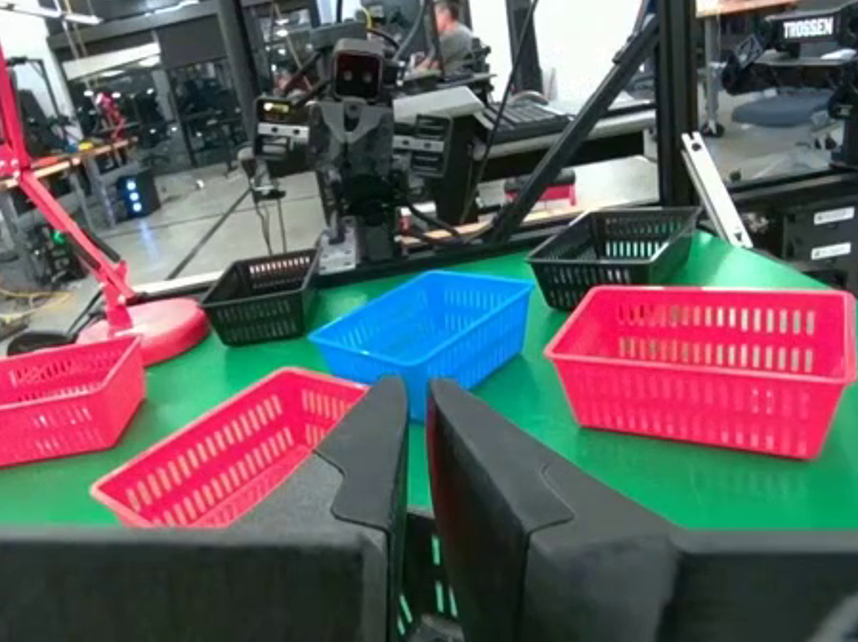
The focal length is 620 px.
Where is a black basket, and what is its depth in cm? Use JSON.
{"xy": [583, 262], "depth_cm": 51.6}
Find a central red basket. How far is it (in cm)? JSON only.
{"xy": [201, 478], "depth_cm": 37.7}
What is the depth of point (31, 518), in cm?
41.8
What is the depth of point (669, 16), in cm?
66.2
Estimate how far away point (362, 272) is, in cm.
74.7
